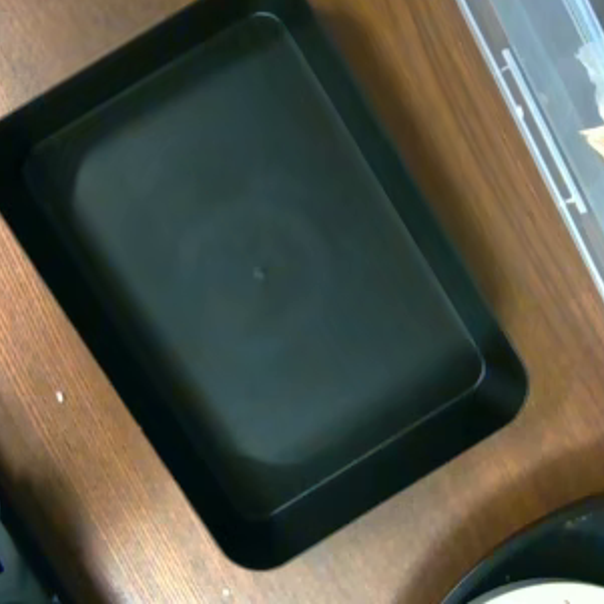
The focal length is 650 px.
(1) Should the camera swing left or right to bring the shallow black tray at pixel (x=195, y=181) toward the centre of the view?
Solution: left
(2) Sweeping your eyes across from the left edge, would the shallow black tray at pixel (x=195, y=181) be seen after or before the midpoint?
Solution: before
